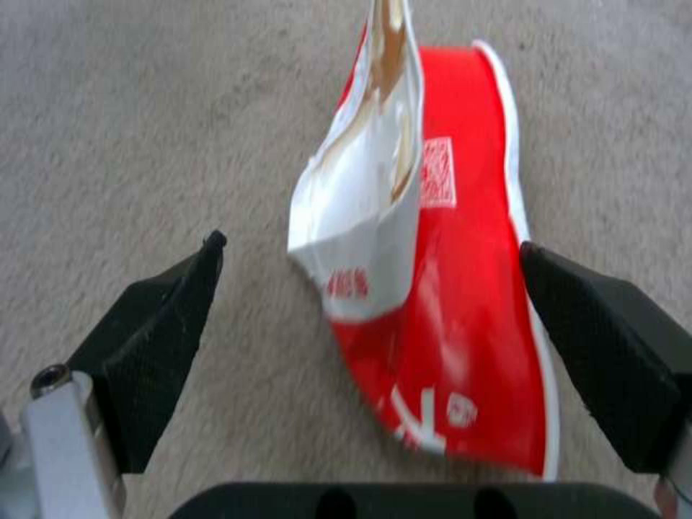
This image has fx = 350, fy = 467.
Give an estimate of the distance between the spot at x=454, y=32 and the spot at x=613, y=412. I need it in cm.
roughly 21.2 centimeters
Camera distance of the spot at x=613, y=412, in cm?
Looks like 8.5 centimeters.
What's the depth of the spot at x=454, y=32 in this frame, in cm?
Looks like 24.0 centimeters.
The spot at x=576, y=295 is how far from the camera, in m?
It's about 0.097 meters away.
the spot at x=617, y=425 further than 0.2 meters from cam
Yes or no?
no
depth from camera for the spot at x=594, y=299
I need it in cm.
That's 9.1 centimeters.
